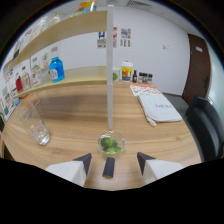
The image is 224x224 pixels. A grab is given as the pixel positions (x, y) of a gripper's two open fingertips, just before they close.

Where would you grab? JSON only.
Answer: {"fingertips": [[91, 152], [128, 157]]}

